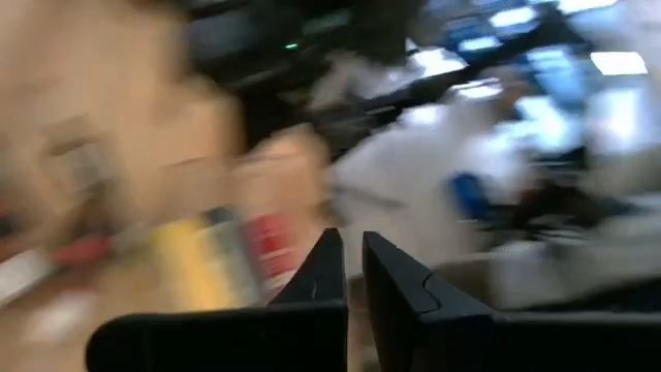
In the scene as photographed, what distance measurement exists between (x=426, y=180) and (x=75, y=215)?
287.9 centimetres

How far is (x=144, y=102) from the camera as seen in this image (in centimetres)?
39.7

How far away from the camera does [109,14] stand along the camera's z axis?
1.396ft

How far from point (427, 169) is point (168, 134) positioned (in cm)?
280.4

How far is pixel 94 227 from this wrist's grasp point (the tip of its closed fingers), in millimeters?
260

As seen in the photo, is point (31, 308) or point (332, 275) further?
point (31, 308)

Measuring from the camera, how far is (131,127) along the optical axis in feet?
1.216

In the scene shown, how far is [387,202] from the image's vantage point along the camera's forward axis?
2352 mm

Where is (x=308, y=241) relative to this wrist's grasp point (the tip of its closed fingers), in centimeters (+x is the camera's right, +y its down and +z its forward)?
(-4.4, 5.3, 35.8)

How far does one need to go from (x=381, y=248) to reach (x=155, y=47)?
1.609 ft

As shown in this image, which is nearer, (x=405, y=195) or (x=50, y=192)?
(x=50, y=192)

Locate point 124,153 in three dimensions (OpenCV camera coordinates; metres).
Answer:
(-0.220, -0.038, 0.351)

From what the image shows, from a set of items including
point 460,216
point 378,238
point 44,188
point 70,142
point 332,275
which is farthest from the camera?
point 460,216

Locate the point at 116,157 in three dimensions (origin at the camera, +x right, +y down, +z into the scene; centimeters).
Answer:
(-22.3, -3.3, 34.3)

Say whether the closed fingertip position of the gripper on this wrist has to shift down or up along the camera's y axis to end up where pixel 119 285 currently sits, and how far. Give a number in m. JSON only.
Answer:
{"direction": "down", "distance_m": 0.065}

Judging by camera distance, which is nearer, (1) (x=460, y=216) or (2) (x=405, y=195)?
(2) (x=405, y=195)

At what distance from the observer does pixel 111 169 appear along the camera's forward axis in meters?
0.333

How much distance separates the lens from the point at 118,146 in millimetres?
351

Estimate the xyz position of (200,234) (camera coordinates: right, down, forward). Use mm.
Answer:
(-144, 49, 366)

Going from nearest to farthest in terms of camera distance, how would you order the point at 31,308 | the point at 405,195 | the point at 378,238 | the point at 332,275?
the point at 332,275 < the point at 378,238 < the point at 31,308 < the point at 405,195

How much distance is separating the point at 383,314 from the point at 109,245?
1.001 feet

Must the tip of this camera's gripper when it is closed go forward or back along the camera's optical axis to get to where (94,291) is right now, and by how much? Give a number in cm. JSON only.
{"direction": "forward", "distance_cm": 14.4}

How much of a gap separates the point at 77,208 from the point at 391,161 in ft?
8.256

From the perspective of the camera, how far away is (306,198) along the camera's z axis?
50.9 cm

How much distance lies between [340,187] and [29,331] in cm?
185.8

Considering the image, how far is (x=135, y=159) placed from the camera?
35.6 centimetres

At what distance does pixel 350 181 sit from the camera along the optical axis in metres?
2.173
